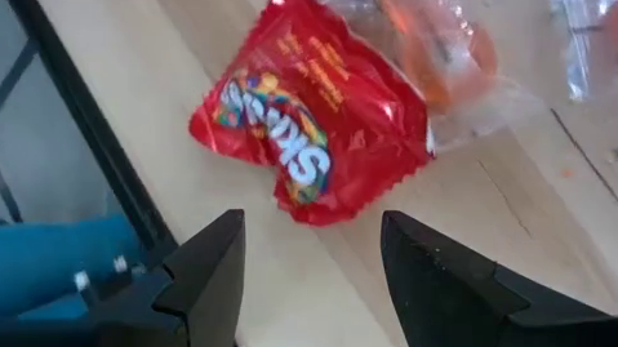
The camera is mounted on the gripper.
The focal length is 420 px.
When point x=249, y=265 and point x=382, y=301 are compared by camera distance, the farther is point x=249, y=265.
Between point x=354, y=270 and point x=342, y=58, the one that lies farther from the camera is point x=354, y=270.
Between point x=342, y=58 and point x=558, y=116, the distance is 0.06 m.
